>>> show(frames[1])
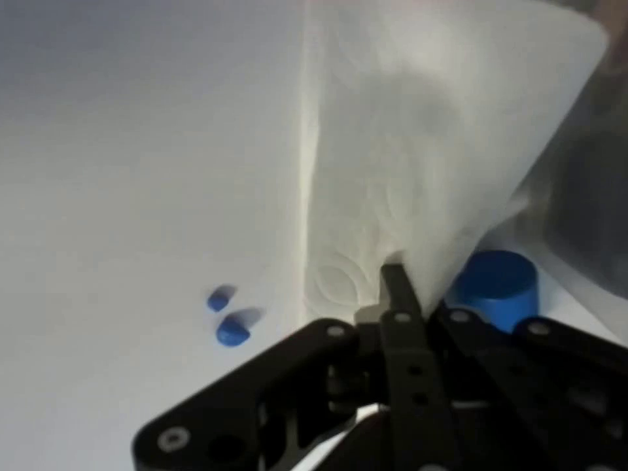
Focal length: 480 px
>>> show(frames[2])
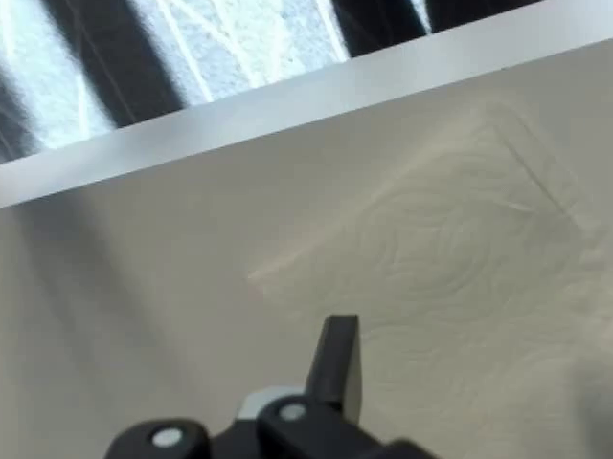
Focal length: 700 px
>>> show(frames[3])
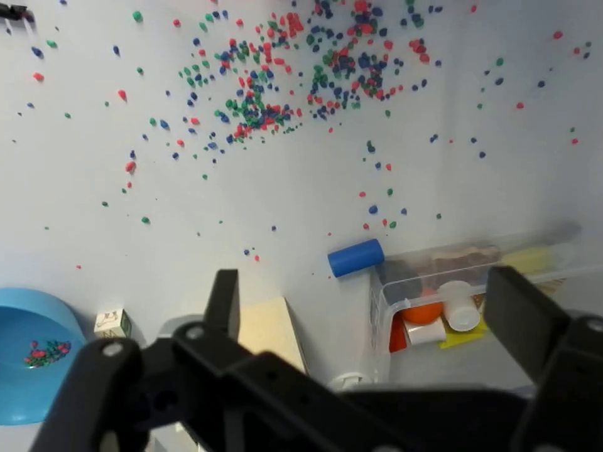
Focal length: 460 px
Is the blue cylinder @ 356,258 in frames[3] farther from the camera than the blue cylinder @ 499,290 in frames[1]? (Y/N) Y
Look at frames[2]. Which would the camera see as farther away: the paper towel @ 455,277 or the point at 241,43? The point at 241,43
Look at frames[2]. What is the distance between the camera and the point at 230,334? About 35.5 cm
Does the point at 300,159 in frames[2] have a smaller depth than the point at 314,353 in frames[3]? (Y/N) Y
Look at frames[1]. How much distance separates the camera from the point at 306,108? About 14.6 cm
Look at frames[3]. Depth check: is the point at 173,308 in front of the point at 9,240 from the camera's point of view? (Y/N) N
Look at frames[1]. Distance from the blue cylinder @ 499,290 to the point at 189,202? About 11.9 cm
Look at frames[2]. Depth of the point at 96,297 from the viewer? About 37.2 cm
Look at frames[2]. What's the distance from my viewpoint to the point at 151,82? About 146.0 cm
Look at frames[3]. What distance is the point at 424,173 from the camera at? About 53.0 cm
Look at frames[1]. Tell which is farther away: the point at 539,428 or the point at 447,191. The point at 447,191
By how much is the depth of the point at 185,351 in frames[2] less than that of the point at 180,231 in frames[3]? 13.0 cm
